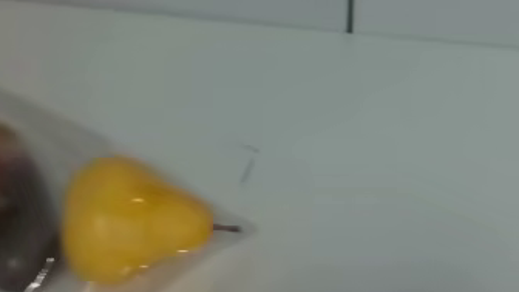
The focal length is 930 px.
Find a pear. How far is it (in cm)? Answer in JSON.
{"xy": [128, 220], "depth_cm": 54.1}
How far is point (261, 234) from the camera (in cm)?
60.2
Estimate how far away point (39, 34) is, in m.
0.802
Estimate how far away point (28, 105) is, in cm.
71.6
